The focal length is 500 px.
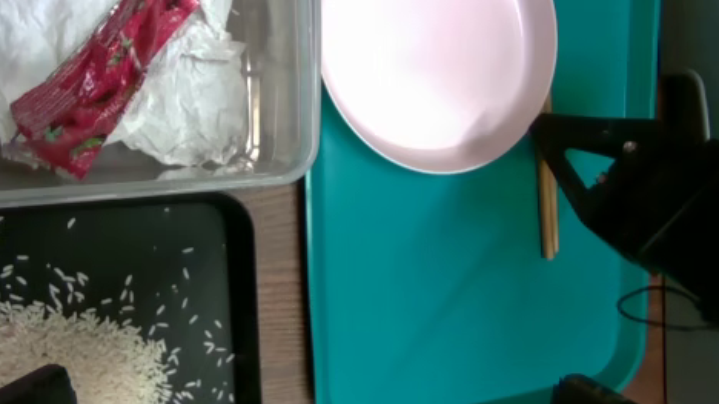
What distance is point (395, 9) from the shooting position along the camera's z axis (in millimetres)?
351

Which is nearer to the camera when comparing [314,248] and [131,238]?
[131,238]

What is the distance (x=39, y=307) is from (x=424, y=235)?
0.26m

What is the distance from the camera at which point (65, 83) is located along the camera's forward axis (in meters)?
0.24

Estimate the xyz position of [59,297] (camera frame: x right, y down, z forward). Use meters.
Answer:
(-0.178, 0.056, 0.278)

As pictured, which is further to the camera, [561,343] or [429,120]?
[561,343]

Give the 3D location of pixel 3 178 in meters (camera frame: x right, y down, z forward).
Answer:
(-0.199, -0.013, 0.262)

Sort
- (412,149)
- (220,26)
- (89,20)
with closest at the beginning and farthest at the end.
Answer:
1. (89,20)
2. (220,26)
3. (412,149)

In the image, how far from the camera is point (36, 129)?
21.7 centimetres

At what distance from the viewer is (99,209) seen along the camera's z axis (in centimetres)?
28.5

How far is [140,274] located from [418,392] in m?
0.23

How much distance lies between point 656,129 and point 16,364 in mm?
380

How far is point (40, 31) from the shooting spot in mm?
248

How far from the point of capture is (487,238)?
1.305 ft

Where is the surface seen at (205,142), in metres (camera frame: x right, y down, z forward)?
(-0.093, -0.036, 0.295)

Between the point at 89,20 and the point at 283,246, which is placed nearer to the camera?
the point at 89,20

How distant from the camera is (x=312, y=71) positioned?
0.30 m

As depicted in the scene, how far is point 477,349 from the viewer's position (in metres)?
0.40

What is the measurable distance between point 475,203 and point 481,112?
0.223 ft

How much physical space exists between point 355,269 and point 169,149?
0.496ft

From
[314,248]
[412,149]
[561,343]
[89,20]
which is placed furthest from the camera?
[561,343]

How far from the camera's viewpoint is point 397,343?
1.223 feet

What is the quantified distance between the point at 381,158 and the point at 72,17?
8.17 inches
